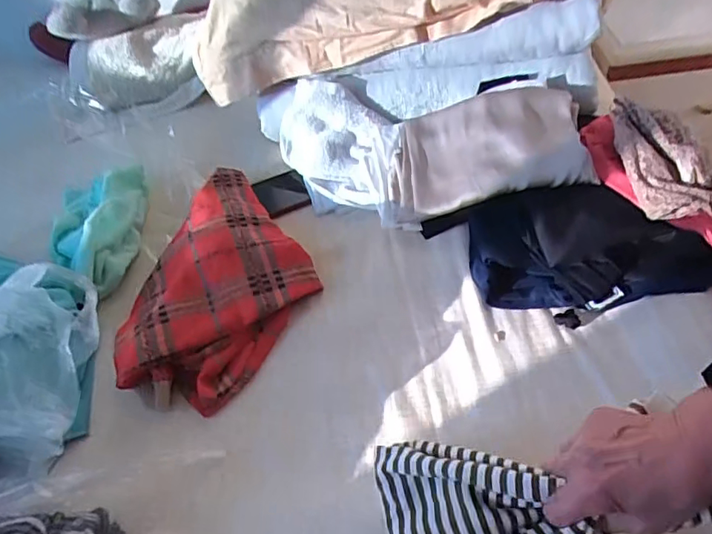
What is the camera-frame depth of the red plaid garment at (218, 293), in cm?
69.8
